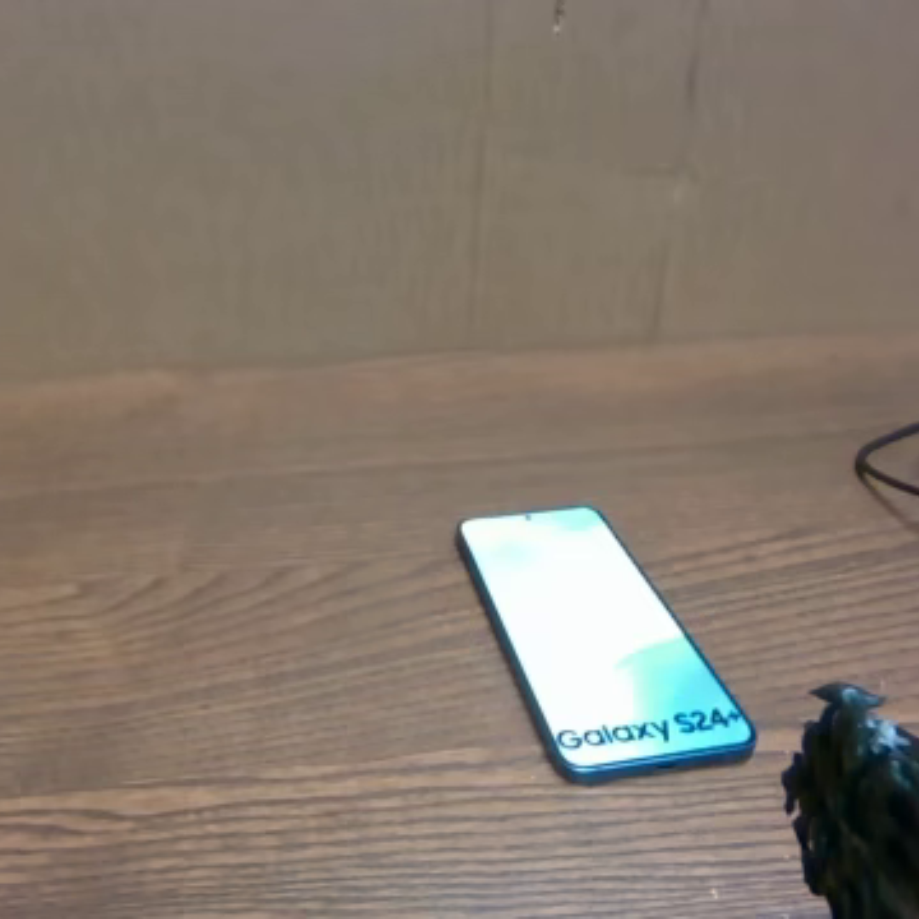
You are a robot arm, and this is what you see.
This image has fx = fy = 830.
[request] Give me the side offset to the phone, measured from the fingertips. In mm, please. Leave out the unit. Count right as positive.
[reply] +108
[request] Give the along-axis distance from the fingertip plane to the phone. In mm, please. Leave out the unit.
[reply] 169
